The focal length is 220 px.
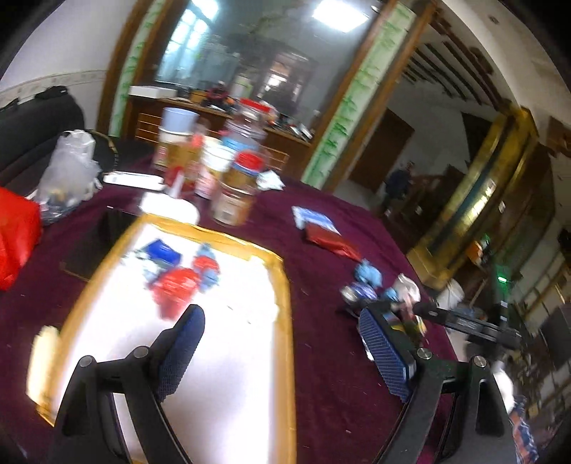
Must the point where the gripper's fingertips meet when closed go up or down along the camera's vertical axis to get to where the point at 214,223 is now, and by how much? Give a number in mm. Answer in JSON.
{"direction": "up", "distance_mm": 79}

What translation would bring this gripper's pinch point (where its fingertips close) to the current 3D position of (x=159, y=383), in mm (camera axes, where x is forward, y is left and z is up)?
(-74, 43, -13)

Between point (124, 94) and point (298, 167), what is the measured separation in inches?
52.58

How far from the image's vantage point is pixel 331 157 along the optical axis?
4.589ft

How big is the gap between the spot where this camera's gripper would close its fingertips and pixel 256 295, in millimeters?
172

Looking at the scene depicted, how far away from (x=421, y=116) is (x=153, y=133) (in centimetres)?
534.0

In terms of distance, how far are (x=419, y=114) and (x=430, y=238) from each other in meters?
3.73

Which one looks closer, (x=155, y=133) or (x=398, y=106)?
(x=155, y=133)

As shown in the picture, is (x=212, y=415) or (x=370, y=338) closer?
(x=370, y=338)

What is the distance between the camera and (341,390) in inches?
9.54

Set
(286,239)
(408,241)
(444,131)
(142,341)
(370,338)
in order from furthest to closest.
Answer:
(444,131) > (408,241) > (286,239) > (142,341) > (370,338)

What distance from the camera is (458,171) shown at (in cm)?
346.8

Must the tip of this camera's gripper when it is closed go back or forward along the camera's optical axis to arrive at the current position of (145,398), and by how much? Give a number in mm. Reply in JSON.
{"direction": "back", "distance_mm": 85}

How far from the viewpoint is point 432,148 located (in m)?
4.04

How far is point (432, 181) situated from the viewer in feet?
9.26

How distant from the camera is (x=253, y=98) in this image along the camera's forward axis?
3.689 feet

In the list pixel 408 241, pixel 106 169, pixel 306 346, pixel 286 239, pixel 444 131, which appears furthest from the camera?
pixel 444 131

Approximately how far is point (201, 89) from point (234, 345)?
4.759 feet

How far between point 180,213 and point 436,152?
19.386 feet

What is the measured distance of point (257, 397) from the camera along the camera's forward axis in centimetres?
19.7

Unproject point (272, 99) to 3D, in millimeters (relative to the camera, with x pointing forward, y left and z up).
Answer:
(1133, 59, 902)

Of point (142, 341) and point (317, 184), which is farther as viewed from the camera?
point (317, 184)

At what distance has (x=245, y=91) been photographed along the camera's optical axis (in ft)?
3.60

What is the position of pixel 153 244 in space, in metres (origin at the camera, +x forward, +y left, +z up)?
(0.266, 0.177, 0.003)

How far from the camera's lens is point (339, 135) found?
51.15 inches

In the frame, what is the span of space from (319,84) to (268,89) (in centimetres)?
31.7

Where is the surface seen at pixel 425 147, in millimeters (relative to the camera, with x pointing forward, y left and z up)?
(4098, -3478, 2401)
